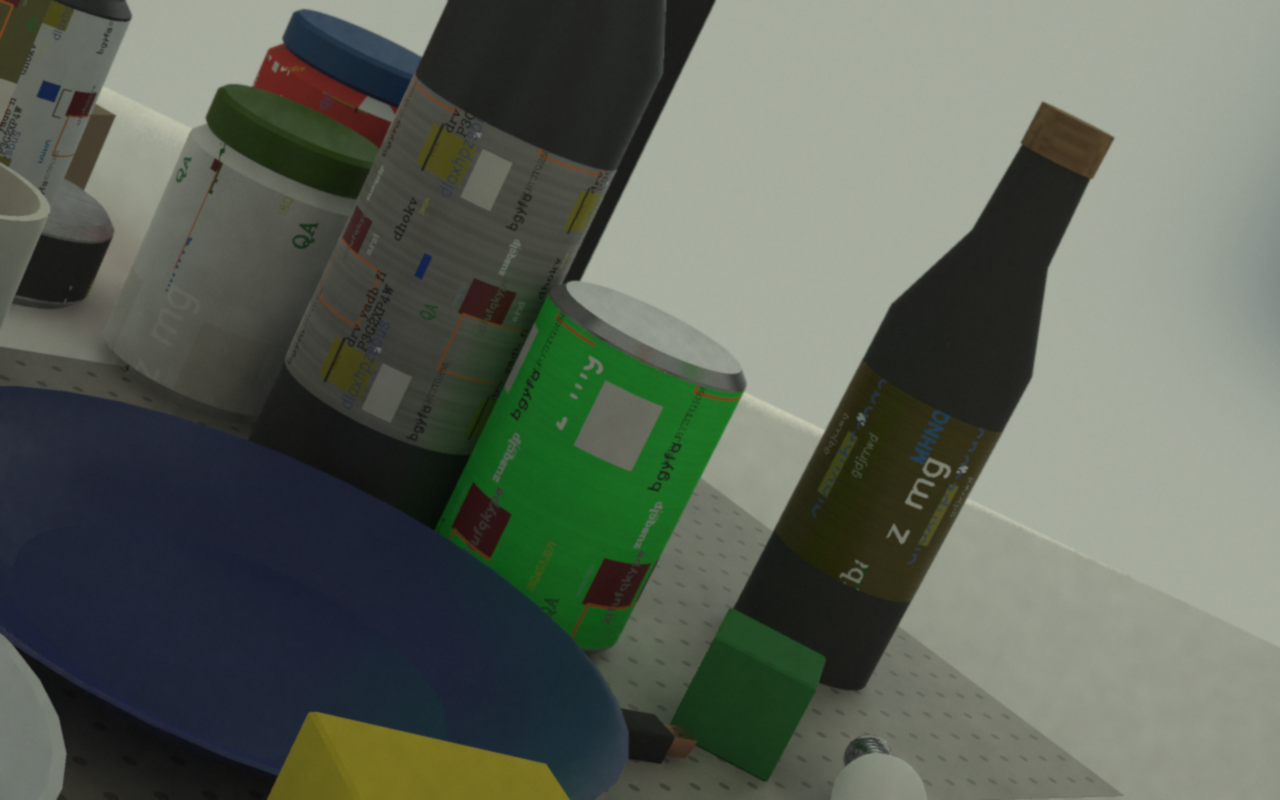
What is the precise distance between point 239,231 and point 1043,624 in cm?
48.8

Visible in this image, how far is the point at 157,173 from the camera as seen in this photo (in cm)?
113.8

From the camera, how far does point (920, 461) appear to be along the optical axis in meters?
0.851

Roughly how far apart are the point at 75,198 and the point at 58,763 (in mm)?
455

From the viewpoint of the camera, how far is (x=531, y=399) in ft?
2.487

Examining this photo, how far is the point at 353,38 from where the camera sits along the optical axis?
0.933 metres

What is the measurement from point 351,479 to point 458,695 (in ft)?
0.385

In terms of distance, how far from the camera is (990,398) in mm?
849

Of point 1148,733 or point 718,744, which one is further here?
point 1148,733

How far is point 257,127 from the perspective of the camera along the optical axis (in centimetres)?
80.5

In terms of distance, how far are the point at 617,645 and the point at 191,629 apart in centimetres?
20.2

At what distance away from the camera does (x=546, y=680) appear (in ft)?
2.285

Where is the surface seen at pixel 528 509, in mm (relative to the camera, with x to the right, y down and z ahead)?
(-37, 36, 757)

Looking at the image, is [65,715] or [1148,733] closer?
[65,715]

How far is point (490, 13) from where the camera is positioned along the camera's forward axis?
74.4 centimetres

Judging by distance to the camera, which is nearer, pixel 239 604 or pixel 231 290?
pixel 239 604

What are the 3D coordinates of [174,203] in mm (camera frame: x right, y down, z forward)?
(-167, -70, 822)
